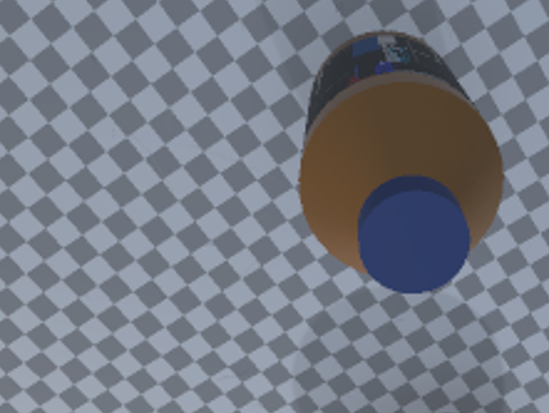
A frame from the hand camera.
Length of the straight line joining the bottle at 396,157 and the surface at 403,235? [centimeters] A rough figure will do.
3
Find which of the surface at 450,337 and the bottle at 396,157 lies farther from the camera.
surface at 450,337
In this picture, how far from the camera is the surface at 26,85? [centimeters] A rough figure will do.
36
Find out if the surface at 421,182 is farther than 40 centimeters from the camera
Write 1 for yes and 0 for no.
0
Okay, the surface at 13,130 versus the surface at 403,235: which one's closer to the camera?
surface at 403,235
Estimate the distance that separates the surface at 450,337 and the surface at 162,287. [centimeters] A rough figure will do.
15
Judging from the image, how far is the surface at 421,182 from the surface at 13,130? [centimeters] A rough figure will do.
23
